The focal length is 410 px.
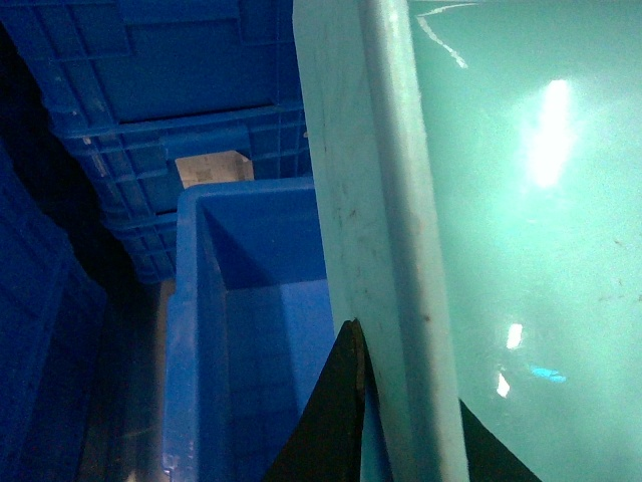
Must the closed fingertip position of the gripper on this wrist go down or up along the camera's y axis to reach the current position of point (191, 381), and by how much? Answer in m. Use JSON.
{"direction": "down", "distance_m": 0.065}

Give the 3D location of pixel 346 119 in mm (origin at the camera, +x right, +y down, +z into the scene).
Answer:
(4, -27, 84)

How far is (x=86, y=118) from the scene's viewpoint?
1.385 feet

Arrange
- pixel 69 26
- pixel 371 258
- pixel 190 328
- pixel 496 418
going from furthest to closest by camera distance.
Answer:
pixel 69 26
pixel 190 328
pixel 496 418
pixel 371 258

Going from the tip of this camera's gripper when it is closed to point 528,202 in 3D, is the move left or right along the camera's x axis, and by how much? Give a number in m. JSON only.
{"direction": "right", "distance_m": 0.066}

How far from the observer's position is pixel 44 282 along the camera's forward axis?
48.6 centimetres

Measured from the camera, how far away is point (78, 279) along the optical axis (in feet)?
1.890

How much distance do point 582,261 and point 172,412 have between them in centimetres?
24.2

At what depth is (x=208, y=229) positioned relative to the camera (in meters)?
0.393

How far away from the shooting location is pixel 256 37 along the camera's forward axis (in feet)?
1.362

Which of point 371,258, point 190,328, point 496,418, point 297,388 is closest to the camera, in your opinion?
point 371,258

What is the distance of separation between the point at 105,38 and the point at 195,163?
0.165m

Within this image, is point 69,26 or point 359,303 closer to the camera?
point 359,303

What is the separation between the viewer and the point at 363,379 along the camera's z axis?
7.8cm

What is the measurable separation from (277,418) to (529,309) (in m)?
0.340

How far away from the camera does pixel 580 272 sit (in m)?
0.155

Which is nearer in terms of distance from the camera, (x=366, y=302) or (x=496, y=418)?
(x=366, y=302)

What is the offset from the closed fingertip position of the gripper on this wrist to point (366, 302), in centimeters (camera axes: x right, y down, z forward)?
(-0.1, -1.1, -1.5)

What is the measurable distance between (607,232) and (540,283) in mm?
35

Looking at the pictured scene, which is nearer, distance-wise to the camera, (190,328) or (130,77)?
(190,328)

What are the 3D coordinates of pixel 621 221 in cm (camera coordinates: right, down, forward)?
(11.3, -1.1, 15.6)

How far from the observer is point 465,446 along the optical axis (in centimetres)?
6.4

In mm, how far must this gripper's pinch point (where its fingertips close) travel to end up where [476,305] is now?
57

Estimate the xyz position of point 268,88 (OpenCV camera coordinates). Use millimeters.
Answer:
(-69, -183, 465)

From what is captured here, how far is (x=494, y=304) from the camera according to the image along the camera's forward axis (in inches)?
5.61

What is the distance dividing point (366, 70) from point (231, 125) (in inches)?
17.72

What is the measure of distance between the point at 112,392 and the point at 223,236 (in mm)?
362
